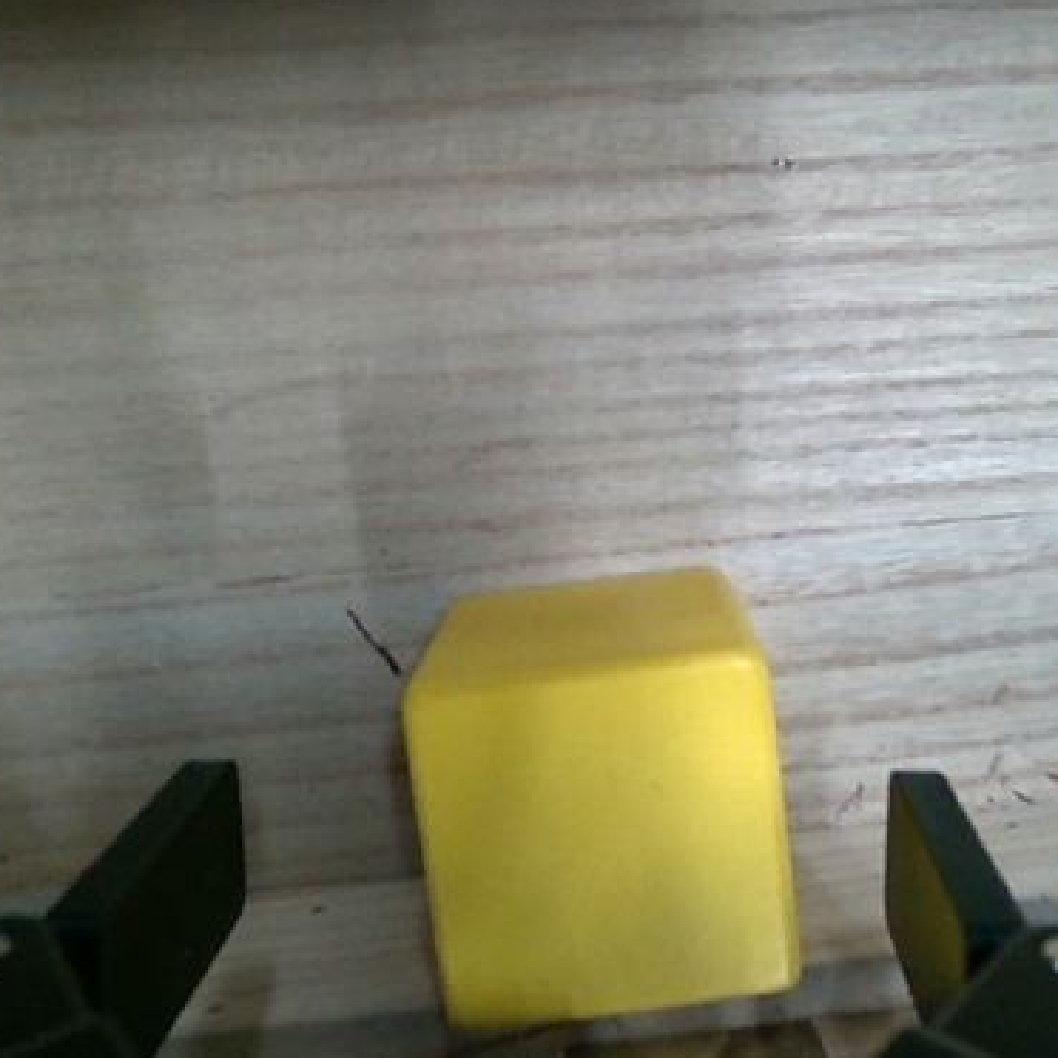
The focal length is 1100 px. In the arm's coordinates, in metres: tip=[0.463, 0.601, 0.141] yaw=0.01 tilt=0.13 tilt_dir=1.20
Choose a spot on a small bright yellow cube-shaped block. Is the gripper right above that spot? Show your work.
Small bright yellow cube-shaped block: at (592, 735)
Spot straight below the gripper: (574, 797)
Offset right in the picture: about 0.002 m
Offset up in the picture: about 0.015 m
Picture right, in the arm's axes = (cos(yaw), sin(yaw)) = (cos(0.01), sin(0.01)) = (1.000, 0.010)
Picture up, in the arm's axes = (-sin(yaw), cos(yaw)) = (-0.010, 1.000)
Move = offset right * picture right + offset up * picture up = 0.002 * (1.000, 0.010) + 0.015 * (-0.010, 1.000) = (0.002, 0.015) m
Goal = tip + move = (0.463, 0.601) + (0.002, 0.015) = (0.465, 0.616) m
Distance to move = sqrt(0.002^2 + 0.015^2) = 0.015 m
Lined up (within 0.02 m)? 0.015 < 0.02, so yes
